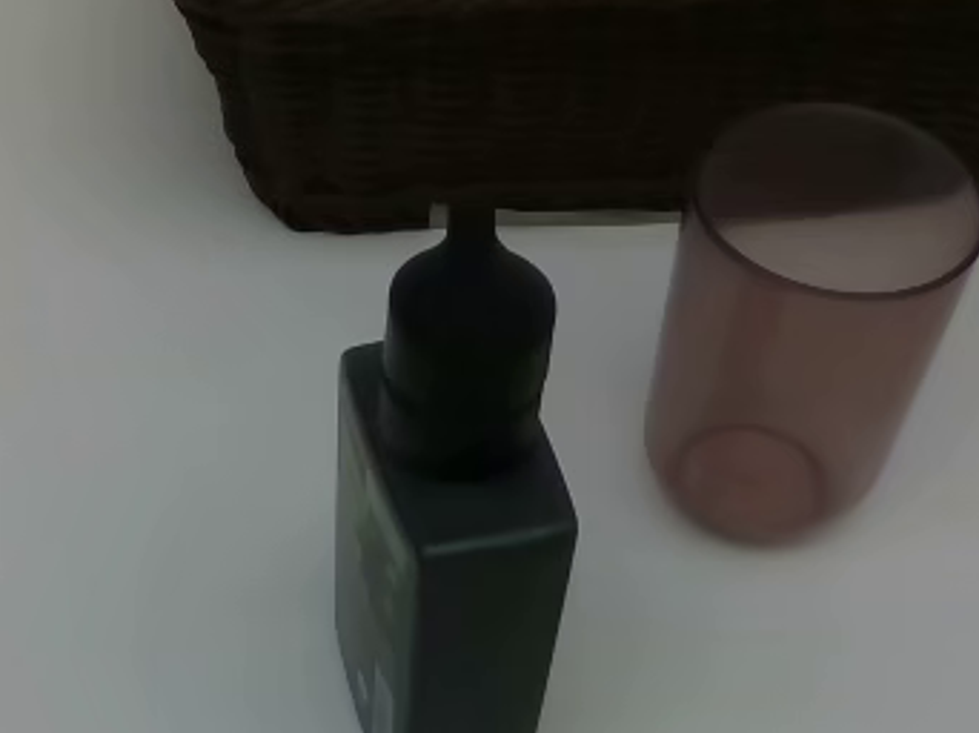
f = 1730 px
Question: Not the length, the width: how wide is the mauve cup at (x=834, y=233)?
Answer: 65 mm.

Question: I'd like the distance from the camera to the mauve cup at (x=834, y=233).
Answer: 415 mm.

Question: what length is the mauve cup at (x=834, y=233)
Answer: 111 mm.

